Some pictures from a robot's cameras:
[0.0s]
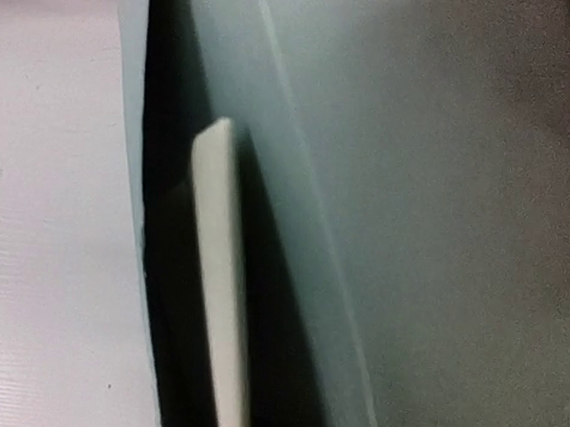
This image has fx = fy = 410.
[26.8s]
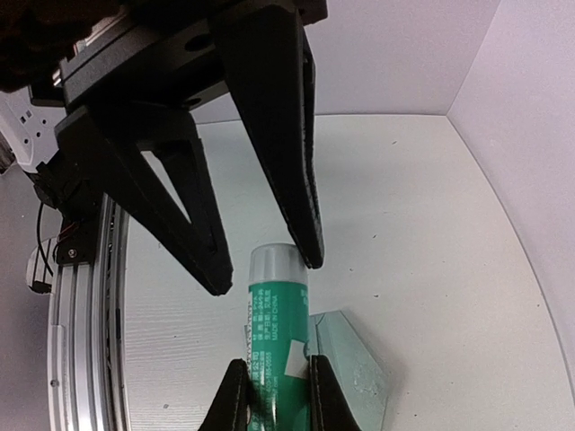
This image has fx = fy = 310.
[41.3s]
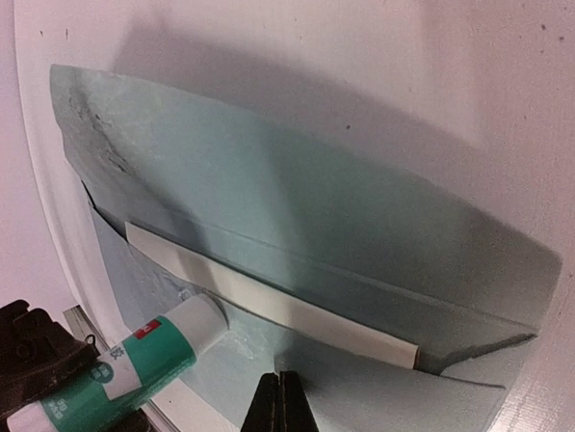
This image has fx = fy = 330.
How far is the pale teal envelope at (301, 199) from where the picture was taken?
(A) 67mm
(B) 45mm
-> A
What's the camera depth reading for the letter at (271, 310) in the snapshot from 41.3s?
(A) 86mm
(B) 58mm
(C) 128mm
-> A
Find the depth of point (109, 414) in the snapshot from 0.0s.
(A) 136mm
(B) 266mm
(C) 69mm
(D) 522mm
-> B
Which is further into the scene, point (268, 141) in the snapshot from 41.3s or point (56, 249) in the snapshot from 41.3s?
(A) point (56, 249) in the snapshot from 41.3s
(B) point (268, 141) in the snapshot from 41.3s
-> A
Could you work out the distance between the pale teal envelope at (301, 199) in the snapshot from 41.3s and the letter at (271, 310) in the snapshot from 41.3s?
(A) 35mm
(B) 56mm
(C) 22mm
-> A
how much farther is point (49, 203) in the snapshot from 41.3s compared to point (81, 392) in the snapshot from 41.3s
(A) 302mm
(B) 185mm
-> A
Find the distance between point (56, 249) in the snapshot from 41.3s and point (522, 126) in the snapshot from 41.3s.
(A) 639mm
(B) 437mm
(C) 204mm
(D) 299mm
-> A
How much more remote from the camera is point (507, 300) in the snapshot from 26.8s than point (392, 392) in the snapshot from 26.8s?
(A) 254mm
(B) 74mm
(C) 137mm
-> B
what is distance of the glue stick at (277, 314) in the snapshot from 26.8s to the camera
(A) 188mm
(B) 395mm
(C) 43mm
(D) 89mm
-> D
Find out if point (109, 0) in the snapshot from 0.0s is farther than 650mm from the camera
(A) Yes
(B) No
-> B
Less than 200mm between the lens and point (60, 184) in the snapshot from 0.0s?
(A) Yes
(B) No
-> B
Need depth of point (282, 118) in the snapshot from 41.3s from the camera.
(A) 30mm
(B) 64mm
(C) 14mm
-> B
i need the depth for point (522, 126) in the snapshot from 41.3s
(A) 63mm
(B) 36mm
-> B
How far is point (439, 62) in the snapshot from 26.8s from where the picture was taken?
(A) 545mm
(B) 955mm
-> A
